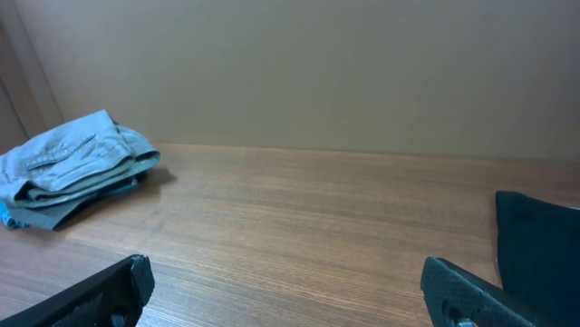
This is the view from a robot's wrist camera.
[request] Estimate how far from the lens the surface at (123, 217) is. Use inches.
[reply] 19.0 in or so.
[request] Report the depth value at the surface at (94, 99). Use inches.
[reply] 32.9 in or so.
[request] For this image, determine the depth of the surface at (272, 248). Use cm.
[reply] 38.1 cm, roughly.
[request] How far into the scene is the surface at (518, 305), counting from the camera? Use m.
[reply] Its depth is about 0.062 m.
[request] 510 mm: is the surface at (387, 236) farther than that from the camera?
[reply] No
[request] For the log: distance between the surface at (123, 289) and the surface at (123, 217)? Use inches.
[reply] Best guess: 18.3 in.
